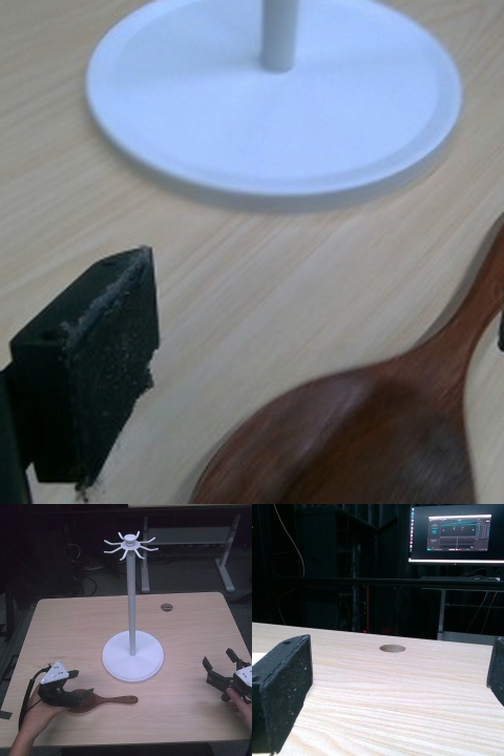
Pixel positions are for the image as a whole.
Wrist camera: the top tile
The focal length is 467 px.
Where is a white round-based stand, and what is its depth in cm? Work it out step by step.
Pixel: (273, 99)
Edge pixels: (86, 95), (462, 95)
Size in pixels = 462 - 86 = 376 px
Real size ~ 20.3 cm
Distance from the camera = focal length * real size / size in pixels = 467 * 20.3 / 376 = 25.2 cm
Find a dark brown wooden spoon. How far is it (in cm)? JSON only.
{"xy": [393, 419], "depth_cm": 15.3}
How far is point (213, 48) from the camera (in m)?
0.275
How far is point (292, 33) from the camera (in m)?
0.249
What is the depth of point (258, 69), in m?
0.264
